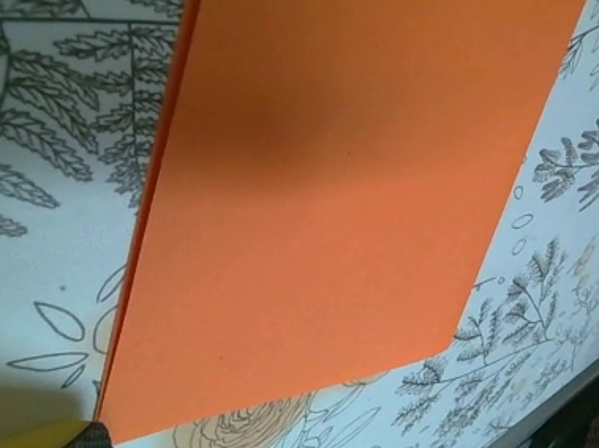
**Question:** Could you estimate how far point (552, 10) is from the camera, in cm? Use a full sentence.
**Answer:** Measured from the camera, point (552, 10) is 12 cm away.

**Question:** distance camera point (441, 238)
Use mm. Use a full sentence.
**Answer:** From the lens, point (441, 238) is about 142 mm away.

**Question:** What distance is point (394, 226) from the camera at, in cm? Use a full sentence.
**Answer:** From where the picture was taken, point (394, 226) is about 12 cm away.

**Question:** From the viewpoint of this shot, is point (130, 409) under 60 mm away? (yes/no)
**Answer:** No.

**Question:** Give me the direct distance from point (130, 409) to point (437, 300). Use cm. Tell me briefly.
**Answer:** Straight-line distance, point (130, 409) to point (437, 300): 8 cm.

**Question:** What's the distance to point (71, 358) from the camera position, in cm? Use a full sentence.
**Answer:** Point (71, 358) has a depth from the camera of 9 cm.

